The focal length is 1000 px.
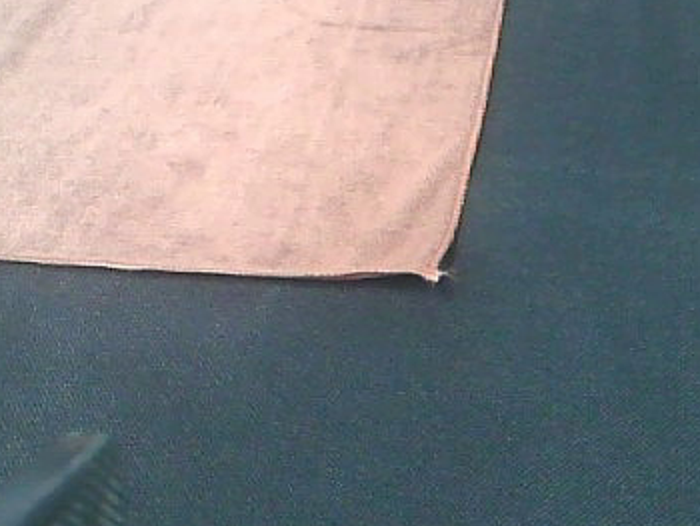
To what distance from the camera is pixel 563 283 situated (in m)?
0.44

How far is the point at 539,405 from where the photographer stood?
0.40 m

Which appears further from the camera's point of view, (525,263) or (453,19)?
(453,19)

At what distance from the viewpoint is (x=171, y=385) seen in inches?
16.94

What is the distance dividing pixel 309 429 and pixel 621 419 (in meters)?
0.12

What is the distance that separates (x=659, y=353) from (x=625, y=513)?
74mm

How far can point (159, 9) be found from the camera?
0.60 m

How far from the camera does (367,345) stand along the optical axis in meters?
0.43

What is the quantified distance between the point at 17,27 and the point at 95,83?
0.255ft

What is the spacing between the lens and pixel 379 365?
16.70 inches

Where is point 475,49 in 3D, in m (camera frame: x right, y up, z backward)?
(0.069, 0.118, -0.544)

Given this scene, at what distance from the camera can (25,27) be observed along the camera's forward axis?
0.60 metres

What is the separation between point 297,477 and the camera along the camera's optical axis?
0.40 meters

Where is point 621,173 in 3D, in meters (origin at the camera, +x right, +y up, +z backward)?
(0.131, 0.044, -0.475)

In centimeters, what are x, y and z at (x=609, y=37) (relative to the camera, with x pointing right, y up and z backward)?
(14.2, 12.4, -53.8)

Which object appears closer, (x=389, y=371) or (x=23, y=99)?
(x=389, y=371)

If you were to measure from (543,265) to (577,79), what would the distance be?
127 millimetres

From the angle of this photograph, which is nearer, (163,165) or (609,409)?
(609,409)

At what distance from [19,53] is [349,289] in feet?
0.87

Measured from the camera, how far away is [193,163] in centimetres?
51.3

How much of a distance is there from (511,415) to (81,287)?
0.675 ft
